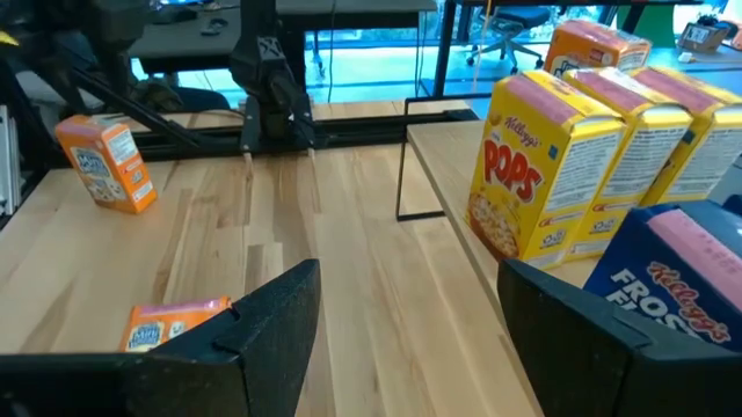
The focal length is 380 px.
the yellow box at pixel (552, 131) lateral displacement relative to the gripper (millimeters) = 84 right
the orange box at pixel (591, 45) left/right from fingers (millimeters) = 173 right
EE vertical move in image to aim at the orange box at pixel (591, 45) = up
sideways move to the blue cereal box at pixel (668, 270) (millimeters) = 93 right
end effector to the orange box at pixel (591, 45) axial (millimeters) = 257
the yellow box at pixel (552, 131) vertical displacement from fingertip boresight, wrist camera (millimeters) = 23 up
